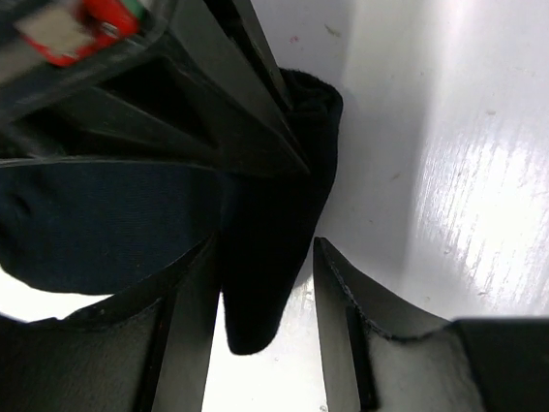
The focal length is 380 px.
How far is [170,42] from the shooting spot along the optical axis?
68 mm

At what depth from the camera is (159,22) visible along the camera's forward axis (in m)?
0.065

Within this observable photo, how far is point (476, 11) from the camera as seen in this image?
0.119 meters

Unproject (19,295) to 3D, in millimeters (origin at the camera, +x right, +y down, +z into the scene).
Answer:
(-158, 55, 238)

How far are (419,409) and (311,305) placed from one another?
0.414ft

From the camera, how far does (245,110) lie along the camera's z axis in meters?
0.095

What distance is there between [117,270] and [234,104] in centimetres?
13.5

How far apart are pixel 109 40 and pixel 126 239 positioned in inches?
5.34

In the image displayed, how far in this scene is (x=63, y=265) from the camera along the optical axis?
0.199m

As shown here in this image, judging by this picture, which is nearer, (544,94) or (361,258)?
(544,94)

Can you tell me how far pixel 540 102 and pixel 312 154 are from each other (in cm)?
7.6

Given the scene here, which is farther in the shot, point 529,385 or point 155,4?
point 155,4

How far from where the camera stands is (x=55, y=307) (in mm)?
229

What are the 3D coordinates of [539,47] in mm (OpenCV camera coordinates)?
(84, -50, 116)

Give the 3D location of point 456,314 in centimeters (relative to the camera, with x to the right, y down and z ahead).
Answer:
(7.2, 4.3, 14.7)

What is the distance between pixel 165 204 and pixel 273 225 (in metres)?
0.058

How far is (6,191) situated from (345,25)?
183 mm

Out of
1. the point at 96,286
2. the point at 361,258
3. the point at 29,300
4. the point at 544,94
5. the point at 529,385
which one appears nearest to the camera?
the point at 529,385

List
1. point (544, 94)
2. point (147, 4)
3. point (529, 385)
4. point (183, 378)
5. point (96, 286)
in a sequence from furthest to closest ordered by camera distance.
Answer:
point (96, 286) → point (544, 94) → point (183, 378) → point (147, 4) → point (529, 385)

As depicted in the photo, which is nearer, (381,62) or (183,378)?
(183,378)

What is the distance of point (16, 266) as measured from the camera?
0.670 ft

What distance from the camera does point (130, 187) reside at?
0.176m

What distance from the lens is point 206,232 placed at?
0.563 feet
